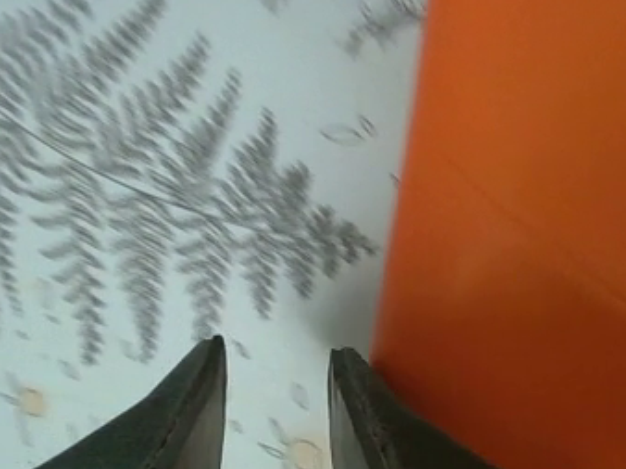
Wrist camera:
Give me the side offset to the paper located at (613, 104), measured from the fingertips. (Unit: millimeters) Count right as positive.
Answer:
61
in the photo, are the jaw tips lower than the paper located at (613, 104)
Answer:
yes
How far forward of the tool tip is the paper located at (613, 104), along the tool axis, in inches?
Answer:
1.0
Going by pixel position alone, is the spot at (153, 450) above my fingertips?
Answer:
no
